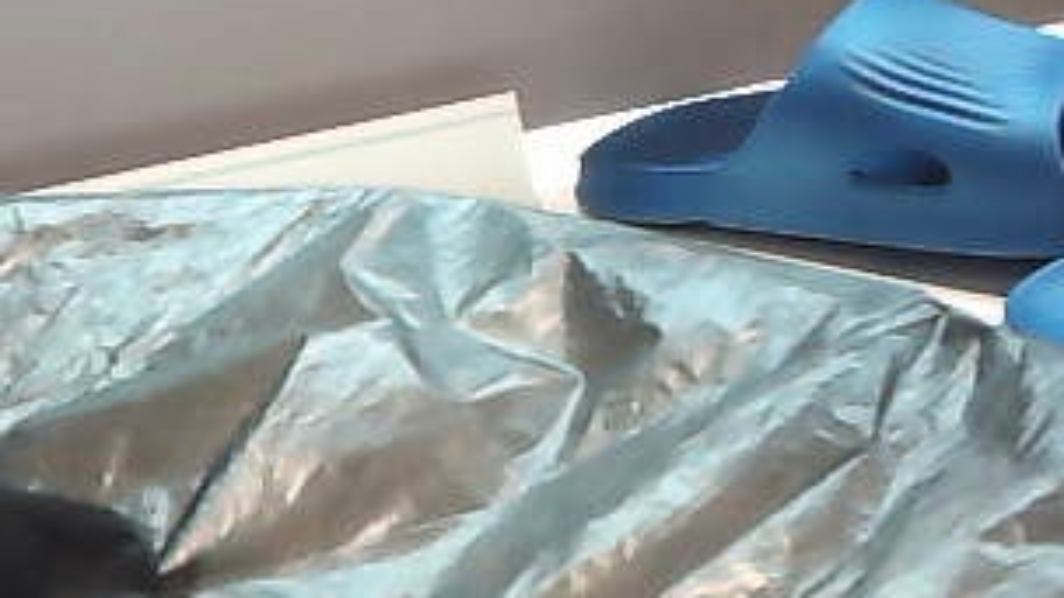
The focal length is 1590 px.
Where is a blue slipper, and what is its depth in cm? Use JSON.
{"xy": [946, 127], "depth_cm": 55.2}
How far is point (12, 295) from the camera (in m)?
0.24
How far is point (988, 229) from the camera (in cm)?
54.6
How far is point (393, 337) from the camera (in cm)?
20.7
